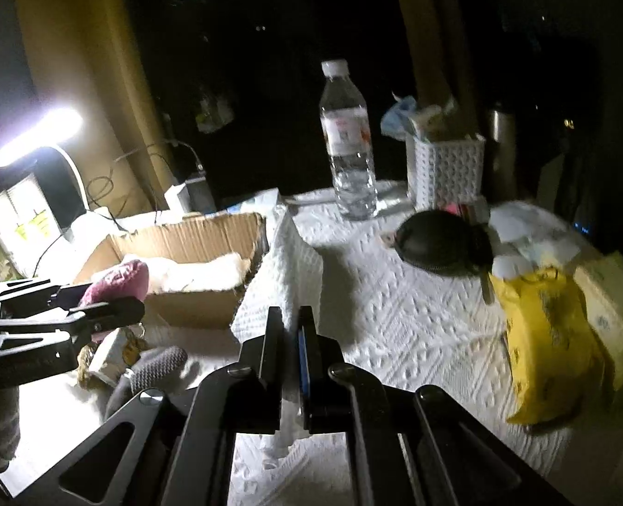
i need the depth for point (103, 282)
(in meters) ~0.15 meters
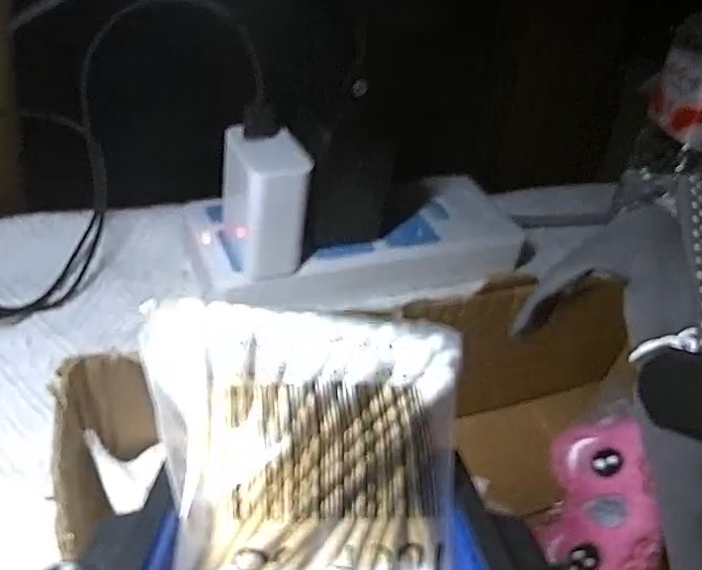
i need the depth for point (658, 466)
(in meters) ~0.14 meters
